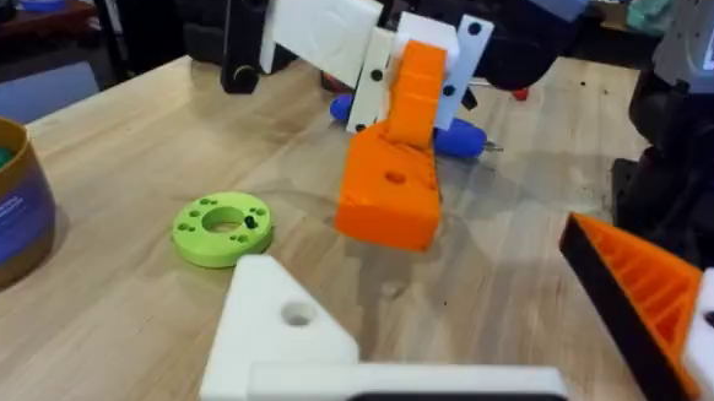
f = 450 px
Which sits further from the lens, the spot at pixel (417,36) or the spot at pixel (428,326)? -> The spot at pixel (428,326) is the farther one.
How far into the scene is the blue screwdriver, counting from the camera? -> It's roughly 52.5 centimeters from the lens.
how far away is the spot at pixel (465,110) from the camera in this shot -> Its depth is about 66.3 centimeters.
